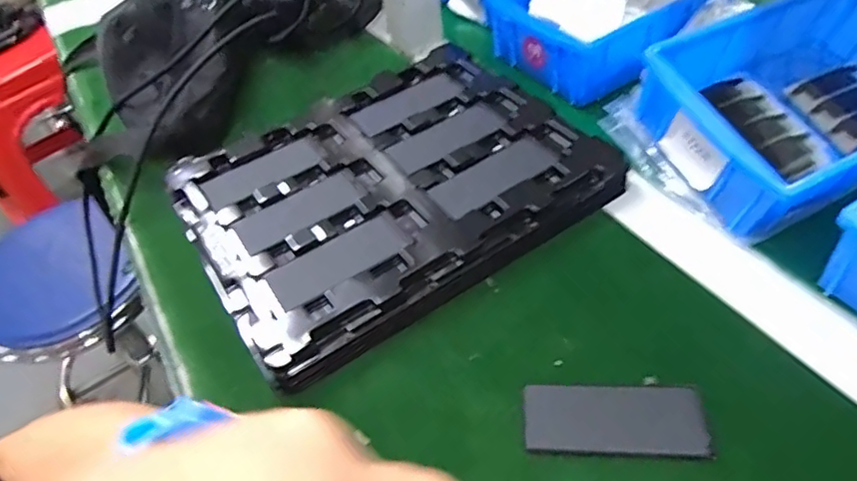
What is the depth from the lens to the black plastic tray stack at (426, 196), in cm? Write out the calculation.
Opposite edges: (251, 356), (614, 145)
Physical size across the line of sight ≈ 31.4 cm
Size in pixels = √((614 - 251)² + (356 - 145)²) = 420 px
Focal length ≈ 580 px
Distance from the camera = focal length · physical size / size in pixels = 580 · 31.4 / 420 = 43.4 cm
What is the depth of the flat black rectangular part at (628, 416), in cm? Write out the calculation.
Opposite edges: (523, 419), (706, 421)
Physical size across the line of sight ≈ 9.7 cm
Size in pixels = √((706 - 523)² + (421 - 419)²) = 183 px
Distance from the camera = focal length · physical size / size in pixels = 580 · 9.7 / 183 = 30.7 cm
